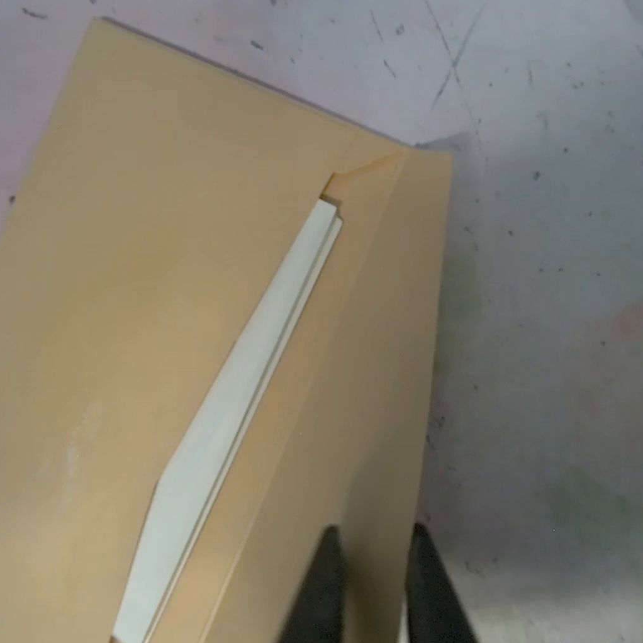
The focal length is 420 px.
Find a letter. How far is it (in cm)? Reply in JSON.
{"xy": [237, 419], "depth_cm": 12.1}
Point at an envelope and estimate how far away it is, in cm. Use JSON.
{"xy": [67, 366], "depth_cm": 13.0}
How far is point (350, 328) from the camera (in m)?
0.118
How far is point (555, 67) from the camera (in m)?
0.119
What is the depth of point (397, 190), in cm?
12.1
